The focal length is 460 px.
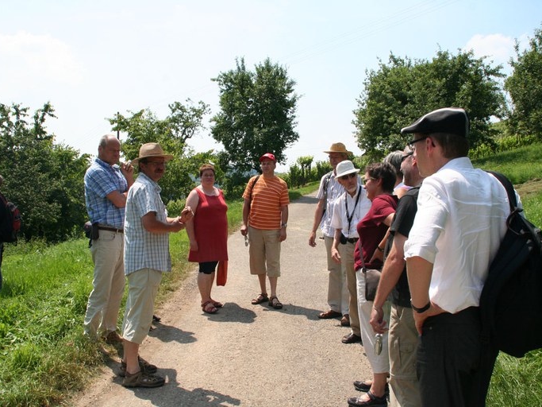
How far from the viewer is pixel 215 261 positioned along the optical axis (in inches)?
258

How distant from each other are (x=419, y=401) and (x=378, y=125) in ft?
98.5

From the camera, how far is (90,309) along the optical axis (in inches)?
193

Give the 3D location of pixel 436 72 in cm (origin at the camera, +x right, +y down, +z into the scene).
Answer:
(947, -749, 2608)

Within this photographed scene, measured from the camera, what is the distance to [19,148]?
91.9 ft

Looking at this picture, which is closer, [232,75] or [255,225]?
[255,225]

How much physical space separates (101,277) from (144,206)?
3.92 ft

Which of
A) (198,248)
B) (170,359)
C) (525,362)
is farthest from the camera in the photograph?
(198,248)

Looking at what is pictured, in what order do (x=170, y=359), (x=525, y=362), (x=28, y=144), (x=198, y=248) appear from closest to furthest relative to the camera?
(x=525, y=362), (x=170, y=359), (x=198, y=248), (x=28, y=144)

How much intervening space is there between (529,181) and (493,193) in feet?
53.5

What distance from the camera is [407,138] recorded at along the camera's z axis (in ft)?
81.7

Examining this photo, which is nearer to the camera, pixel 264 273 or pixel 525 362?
pixel 525 362

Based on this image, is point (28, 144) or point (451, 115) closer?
point (451, 115)

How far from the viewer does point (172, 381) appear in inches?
174

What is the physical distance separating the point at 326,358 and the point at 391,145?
85.6 ft

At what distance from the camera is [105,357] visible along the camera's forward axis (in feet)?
15.7

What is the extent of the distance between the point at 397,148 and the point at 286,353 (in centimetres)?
2556

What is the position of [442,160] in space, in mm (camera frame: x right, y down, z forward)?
(831, -206, 2202)

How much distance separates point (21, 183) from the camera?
87.2 feet

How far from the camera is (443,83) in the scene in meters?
25.0

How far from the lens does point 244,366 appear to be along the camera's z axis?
4.69 metres

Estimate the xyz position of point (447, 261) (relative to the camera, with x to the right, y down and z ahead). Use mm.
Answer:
(788, 261, 2033)

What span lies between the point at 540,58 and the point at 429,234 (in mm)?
23634
